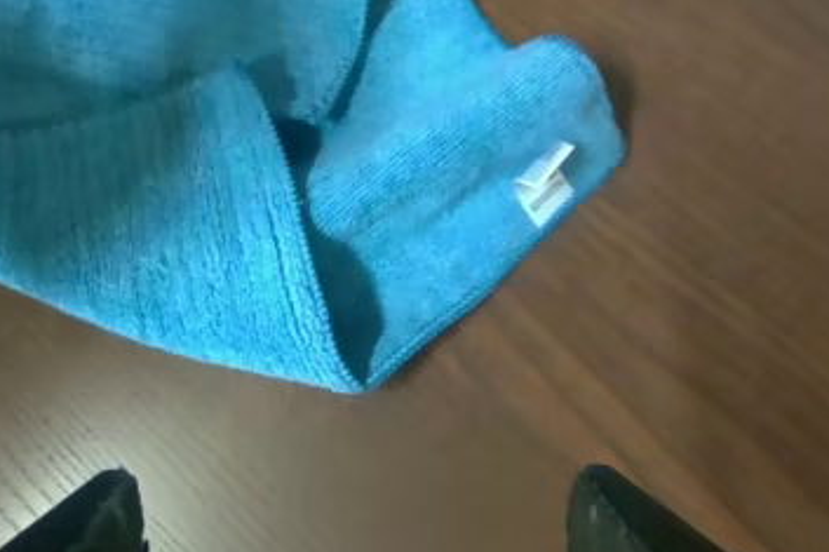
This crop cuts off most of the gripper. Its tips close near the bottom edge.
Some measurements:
> What's the along-axis gap between the gripper tips and the cloth @ column 214, row 123?
227 millimetres
> My fingers vs the cloth @ column 214, row 123: how far apart, left to right?
54 millimetres left
